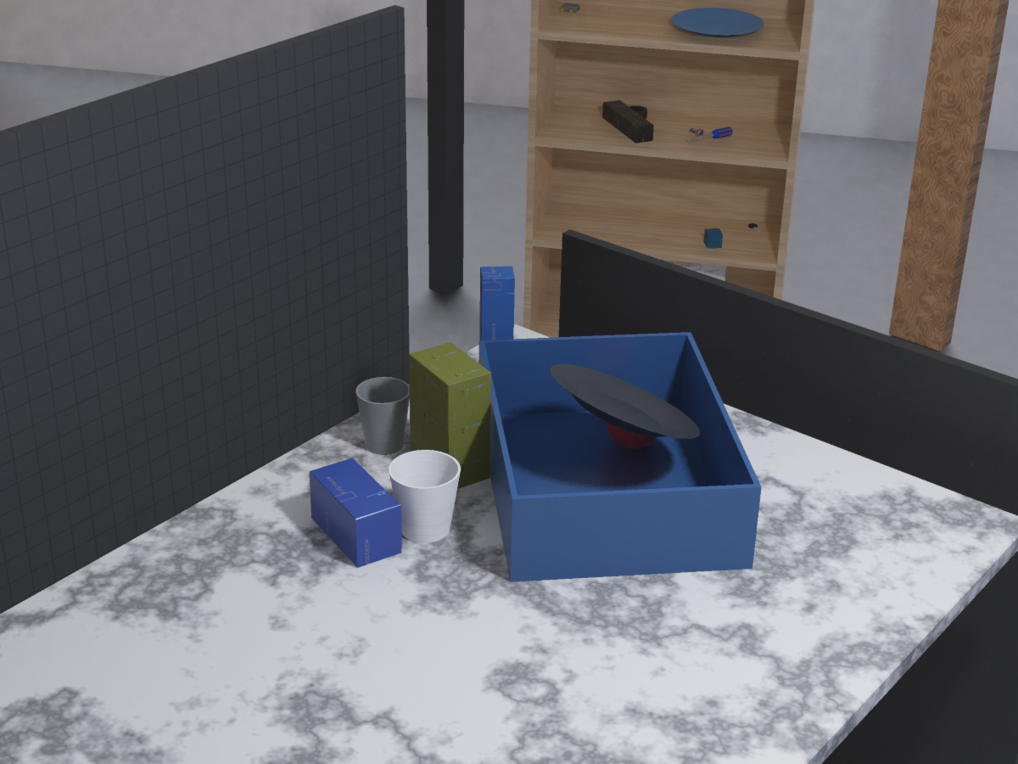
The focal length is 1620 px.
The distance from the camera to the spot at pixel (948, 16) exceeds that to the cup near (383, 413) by 5.0 feet.
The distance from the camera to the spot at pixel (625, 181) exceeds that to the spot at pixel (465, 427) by 6.5 feet.
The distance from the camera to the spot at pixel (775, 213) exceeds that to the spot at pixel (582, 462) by 6.0 feet.
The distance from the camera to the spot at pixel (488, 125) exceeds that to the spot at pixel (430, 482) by 10.9 feet.
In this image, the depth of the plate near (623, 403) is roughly 7.1 feet.
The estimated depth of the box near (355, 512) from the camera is 6.4 feet.
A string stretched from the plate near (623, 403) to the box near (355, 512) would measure 1.4 feet.
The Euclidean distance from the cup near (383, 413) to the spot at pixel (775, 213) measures 6.9 feet.
